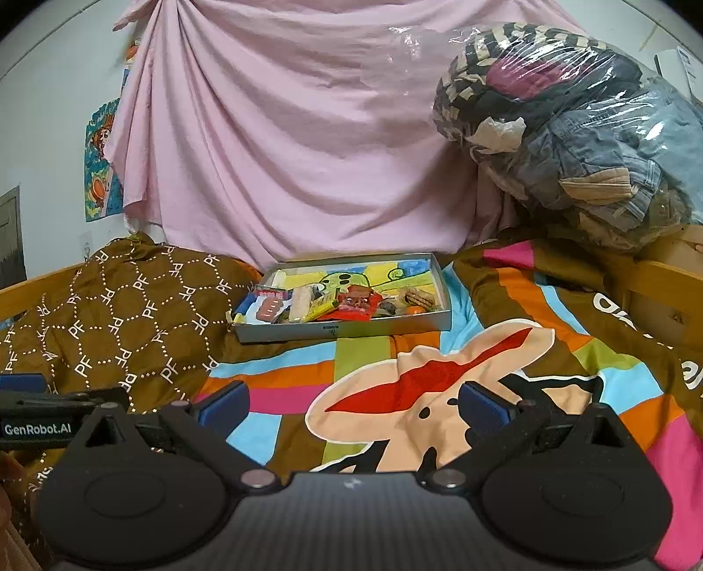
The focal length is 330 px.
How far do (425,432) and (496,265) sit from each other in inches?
13.50

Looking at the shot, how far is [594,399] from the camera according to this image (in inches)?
9.08

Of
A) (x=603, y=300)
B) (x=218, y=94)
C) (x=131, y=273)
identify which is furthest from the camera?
(x=218, y=94)

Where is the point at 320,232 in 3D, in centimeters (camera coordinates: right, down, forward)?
(-7.6, -16.0, 70.0)

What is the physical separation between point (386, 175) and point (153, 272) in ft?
1.76

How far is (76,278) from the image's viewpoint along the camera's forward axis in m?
0.48

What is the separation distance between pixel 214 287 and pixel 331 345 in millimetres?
250

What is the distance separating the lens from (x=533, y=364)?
1.071 feet

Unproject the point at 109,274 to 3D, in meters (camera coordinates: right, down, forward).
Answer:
(-0.471, -0.059, 0.494)

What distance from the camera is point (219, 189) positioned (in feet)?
2.16

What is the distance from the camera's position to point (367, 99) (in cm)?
65.8

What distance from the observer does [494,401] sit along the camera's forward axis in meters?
0.10

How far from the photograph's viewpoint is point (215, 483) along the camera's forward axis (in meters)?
0.05

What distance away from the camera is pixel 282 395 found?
0.42m

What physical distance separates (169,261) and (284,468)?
45.8 centimetres

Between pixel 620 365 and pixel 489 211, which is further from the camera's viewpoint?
pixel 489 211

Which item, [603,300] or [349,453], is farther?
[603,300]

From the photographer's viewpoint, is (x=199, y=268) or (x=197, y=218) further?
(x=197, y=218)

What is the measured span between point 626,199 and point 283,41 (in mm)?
790

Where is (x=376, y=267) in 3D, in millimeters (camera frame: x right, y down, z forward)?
(46, -81, 704)

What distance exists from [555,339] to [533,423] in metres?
0.34

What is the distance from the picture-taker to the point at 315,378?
444mm

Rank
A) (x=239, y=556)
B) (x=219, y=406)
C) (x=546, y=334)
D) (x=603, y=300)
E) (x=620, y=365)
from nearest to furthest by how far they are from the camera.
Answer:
1. (x=239, y=556)
2. (x=219, y=406)
3. (x=620, y=365)
4. (x=546, y=334)
5. (x=603, y=300)
